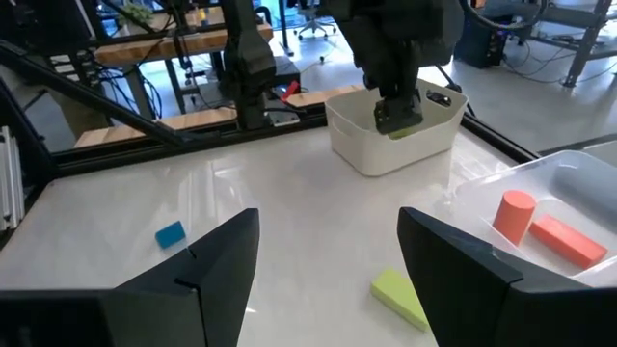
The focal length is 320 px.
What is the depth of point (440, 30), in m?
0.285
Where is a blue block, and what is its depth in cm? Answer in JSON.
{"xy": [170, 235], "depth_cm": 37.7}
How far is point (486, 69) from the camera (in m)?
3.046
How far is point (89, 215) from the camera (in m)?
0.442
